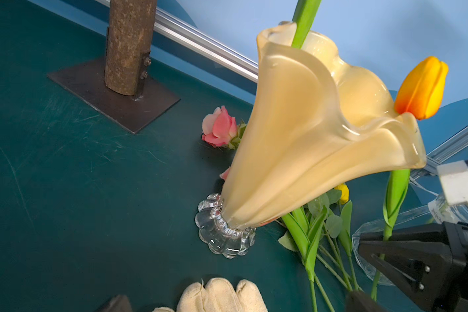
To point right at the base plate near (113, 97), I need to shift 0.192 metres to the left and 0.023 metres up.
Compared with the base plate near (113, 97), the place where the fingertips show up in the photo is lower.
